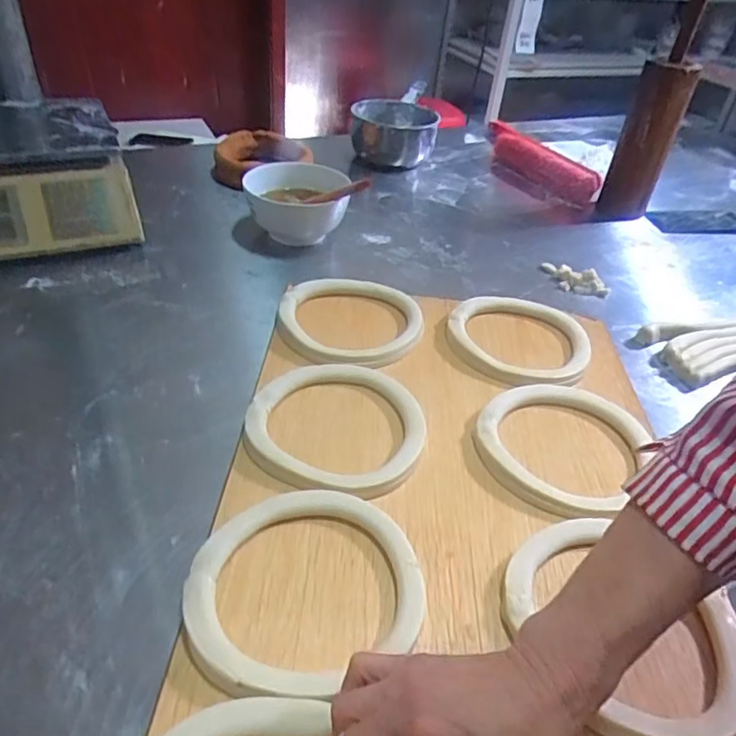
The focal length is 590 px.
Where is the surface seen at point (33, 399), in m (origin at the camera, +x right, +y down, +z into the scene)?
(-0.327, 0.031, 0.574)

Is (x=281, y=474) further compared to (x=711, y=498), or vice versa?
(x=281, y=474)

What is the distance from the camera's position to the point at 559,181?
1081 millimetres

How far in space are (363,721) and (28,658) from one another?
8.93 inches

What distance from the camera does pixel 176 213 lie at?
0.87 meters

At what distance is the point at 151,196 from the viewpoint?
85.8 centimetres

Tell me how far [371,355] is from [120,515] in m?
0.29

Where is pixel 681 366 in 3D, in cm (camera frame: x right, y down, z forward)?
(35.9, -0.1, 67.2)

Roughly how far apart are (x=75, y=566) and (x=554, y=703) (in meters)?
0.34

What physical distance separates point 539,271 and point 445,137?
1.892ft

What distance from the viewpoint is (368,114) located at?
1164 millimetres

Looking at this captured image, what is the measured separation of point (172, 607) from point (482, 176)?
96.8 cm

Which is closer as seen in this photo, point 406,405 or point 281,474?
point 281,474

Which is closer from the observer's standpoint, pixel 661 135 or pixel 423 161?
pixel 661 135

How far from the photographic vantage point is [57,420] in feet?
1.80

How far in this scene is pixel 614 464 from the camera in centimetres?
54.6

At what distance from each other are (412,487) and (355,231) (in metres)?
0.51

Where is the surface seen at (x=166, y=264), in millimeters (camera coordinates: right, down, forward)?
(-264, -136, 769)

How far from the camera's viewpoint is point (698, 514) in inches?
12.06

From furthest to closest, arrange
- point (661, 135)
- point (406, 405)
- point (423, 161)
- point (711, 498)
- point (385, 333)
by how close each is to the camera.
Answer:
point (423, 161) → point (661, 135) → point (385, 333) → point (406, 405) → point (711, 498)

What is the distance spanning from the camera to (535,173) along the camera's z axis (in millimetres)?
1118

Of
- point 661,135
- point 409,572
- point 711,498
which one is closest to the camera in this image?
point 711,498

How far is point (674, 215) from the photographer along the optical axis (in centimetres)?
104.9
